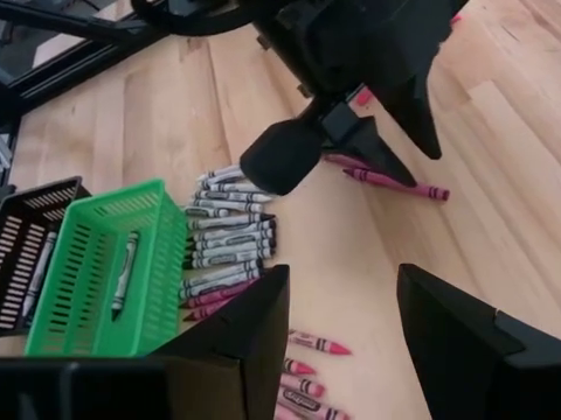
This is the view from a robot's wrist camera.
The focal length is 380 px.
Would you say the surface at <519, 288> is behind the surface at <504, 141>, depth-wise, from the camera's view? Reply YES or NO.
NO.
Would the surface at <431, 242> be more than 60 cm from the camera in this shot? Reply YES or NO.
NO.
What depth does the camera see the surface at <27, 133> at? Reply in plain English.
About 59.8 cm.
